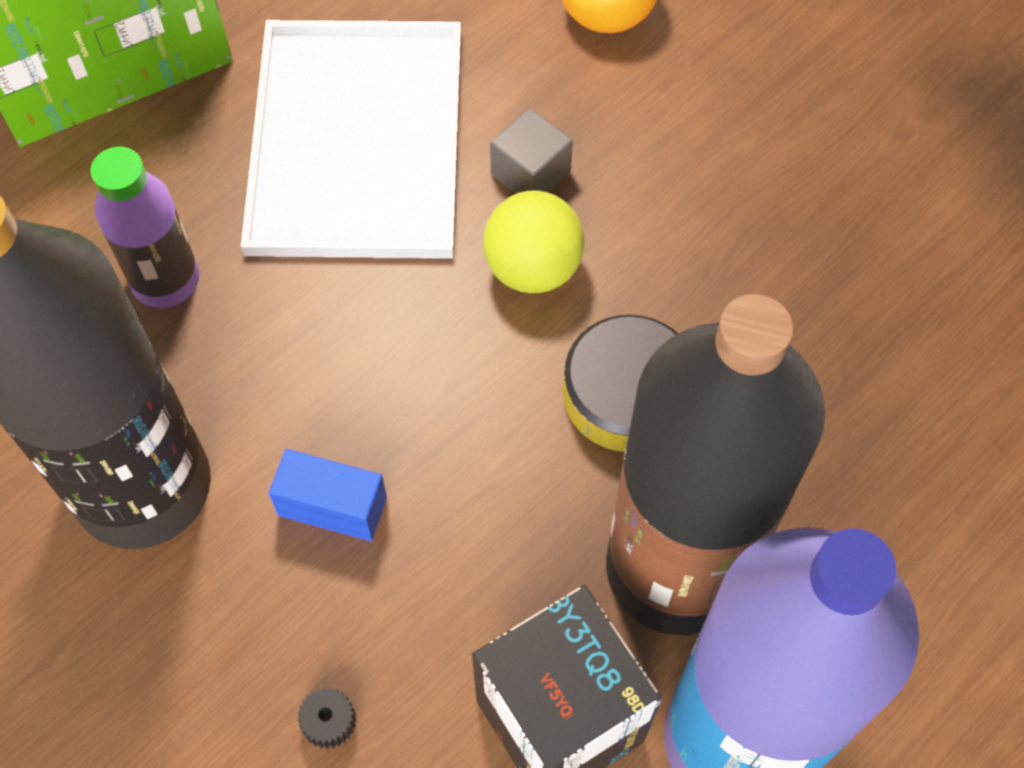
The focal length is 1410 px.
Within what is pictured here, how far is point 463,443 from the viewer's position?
2.956 feet

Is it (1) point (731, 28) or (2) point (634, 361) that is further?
(1) point (731, 28)

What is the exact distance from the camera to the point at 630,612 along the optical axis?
846mm

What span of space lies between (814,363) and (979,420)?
11.0cm

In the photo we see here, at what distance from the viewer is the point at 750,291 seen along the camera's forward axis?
37.38 inches

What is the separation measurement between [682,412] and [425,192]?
1.333ft

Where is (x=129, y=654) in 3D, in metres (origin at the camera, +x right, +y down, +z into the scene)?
(-0.228, 0.161, 0.841)

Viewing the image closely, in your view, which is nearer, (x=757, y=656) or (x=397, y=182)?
(x=757, y=656)

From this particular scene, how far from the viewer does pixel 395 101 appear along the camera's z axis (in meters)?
1.014

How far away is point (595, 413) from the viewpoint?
2.859ft

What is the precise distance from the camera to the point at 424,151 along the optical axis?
39.18 inches

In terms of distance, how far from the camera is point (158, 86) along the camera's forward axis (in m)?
1.017

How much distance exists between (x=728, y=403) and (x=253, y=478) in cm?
38.4

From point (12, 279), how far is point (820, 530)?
376mm

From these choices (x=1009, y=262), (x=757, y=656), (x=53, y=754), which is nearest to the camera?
(x=757, y=656)

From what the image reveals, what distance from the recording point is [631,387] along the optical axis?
879mm

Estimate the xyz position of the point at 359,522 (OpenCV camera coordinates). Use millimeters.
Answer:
(-91, 83, 845)

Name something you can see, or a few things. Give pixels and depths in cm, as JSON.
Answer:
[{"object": "ball", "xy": [533, 242], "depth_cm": 89.4}, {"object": "gear", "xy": [322, 708], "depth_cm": 81.0}]
